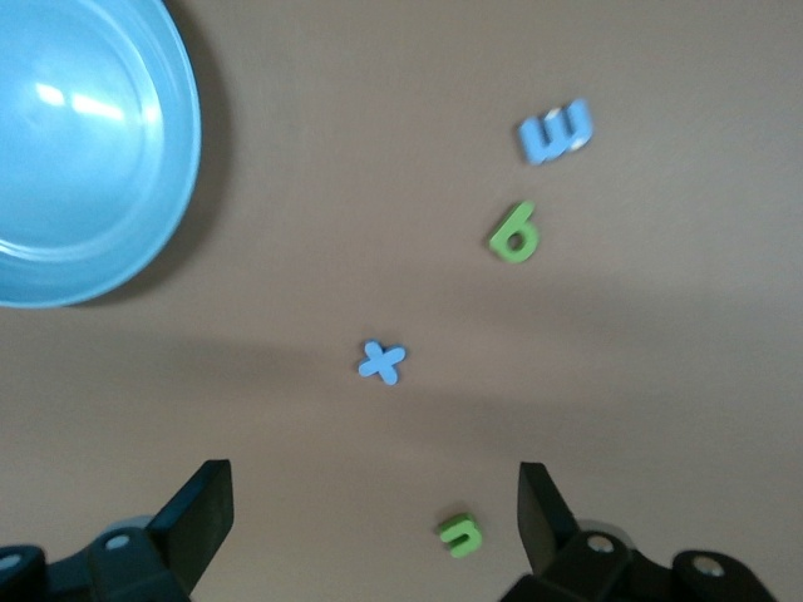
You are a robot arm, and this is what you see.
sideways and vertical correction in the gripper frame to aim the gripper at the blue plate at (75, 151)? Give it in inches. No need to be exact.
7 in to the left, 5 in up

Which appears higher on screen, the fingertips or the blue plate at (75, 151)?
the blue plate at (75, 151)

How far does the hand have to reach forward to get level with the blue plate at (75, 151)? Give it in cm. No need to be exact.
11 cm

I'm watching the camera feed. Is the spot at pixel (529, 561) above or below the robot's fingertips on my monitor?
below

